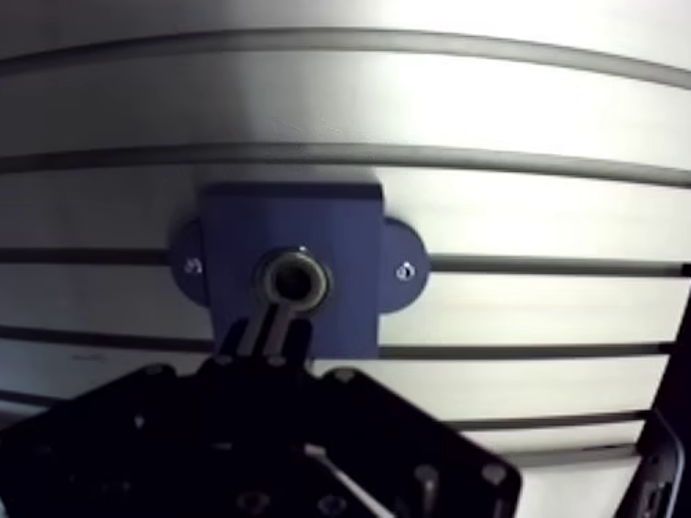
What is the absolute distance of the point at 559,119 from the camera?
8.41 inches

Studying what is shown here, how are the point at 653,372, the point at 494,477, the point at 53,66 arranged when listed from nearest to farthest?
the point at 494,477 → the point at 53,66 → the point at 653,372

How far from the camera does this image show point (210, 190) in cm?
21.6

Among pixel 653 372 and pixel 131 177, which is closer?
pixel 131 177

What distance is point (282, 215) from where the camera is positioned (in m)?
0.21

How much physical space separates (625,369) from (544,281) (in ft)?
0.28

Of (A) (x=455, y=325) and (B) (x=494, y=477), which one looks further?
(A) (x=455, y=325)

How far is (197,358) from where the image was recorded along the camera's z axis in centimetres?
26.8

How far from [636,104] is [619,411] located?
7.19 inches

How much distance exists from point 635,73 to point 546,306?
0.12m

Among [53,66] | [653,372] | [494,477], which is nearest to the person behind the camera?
[494,477]

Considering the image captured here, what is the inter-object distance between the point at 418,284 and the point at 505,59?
107 mm

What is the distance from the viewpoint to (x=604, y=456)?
287 millimetres

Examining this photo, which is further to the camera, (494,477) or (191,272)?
(191,272)

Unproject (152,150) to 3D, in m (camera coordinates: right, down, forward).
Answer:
(-0.090, -0.050, 0.230)

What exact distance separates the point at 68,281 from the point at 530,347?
0.25 meters

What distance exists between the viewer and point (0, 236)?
0.24 metres

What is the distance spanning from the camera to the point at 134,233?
240 mm

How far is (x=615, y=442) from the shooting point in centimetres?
28.9

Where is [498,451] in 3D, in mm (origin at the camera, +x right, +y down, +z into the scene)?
(91, 115, 292)

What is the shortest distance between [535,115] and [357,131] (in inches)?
3.07

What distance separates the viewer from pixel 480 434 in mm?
287

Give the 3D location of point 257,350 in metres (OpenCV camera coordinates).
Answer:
(-0.025, 0.026, 0.146)
